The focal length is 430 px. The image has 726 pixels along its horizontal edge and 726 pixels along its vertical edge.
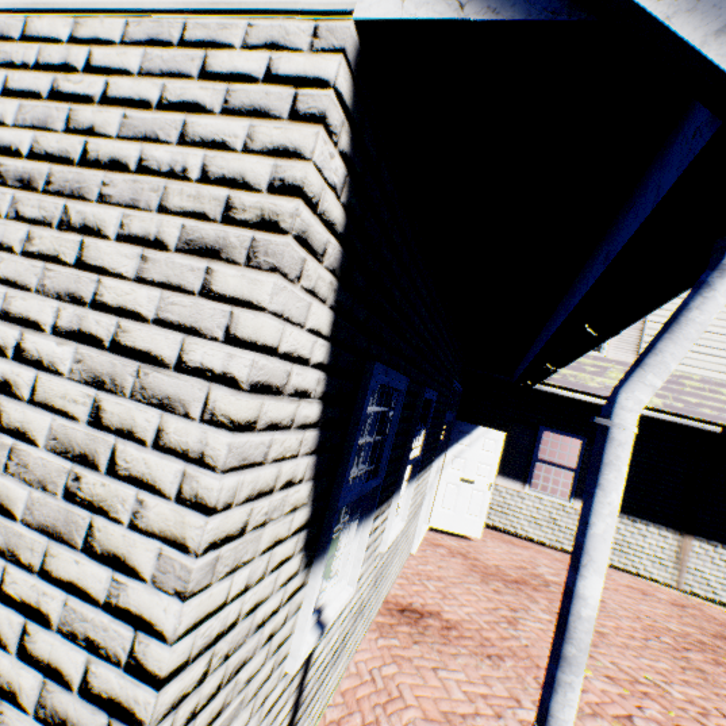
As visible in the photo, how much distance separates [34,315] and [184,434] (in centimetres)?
73

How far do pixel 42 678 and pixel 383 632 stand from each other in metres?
4.12

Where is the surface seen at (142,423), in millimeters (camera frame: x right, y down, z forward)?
(-656, 180, 1310)

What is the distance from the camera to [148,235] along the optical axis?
1391mm

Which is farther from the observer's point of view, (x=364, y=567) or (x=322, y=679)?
(x=364, y=567)

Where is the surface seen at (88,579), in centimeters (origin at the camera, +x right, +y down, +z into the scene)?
(-80, 63, 129)

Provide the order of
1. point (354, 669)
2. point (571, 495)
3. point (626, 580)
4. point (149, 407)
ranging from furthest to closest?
point (571, 495)
point (626, 580)
point (354, 669)
point (149, 407)

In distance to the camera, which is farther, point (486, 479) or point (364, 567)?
point (486, 479)

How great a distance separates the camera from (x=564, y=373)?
370 inches

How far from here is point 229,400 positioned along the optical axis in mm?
1242

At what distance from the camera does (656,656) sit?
5721 millimetres

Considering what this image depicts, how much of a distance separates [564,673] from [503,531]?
32.2 feet

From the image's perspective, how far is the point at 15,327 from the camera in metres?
1.50

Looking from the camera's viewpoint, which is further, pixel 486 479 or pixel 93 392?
pixel 486 479

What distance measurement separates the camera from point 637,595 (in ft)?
26.5

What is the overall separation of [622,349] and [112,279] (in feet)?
35.8

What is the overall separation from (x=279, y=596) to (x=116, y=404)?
110cm

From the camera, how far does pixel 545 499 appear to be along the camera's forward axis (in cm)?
1002

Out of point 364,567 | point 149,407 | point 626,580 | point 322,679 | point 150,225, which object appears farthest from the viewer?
point 626,580

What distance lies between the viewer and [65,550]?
133 centimetres

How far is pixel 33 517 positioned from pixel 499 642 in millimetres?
5301

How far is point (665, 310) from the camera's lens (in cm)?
978

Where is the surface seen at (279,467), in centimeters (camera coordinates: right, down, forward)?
(-30, 37, 156)
